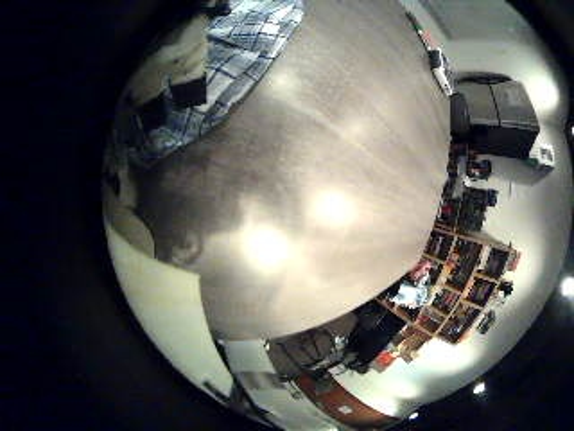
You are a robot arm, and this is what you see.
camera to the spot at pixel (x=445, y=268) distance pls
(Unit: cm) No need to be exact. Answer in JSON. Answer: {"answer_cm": 129}
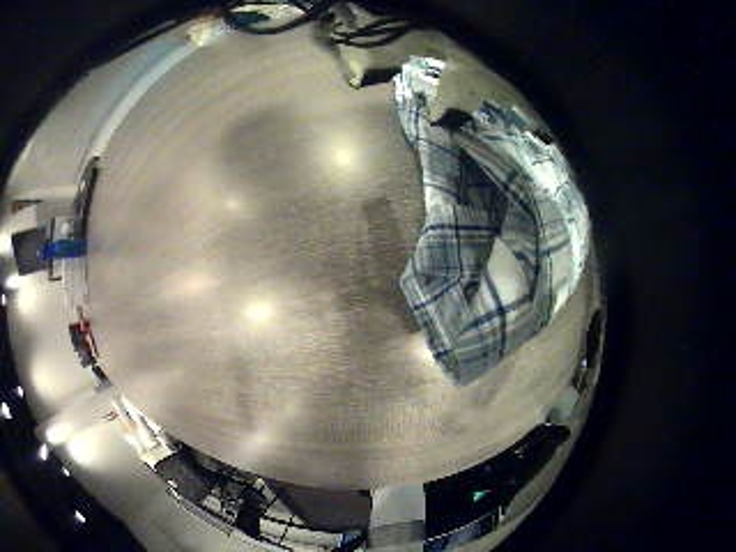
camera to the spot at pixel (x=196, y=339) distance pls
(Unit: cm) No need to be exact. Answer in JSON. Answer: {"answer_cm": 16}
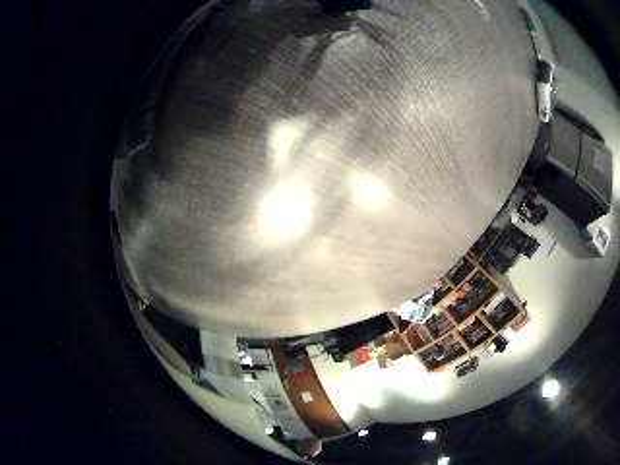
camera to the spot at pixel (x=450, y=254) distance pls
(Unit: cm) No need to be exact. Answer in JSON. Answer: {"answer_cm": 29}
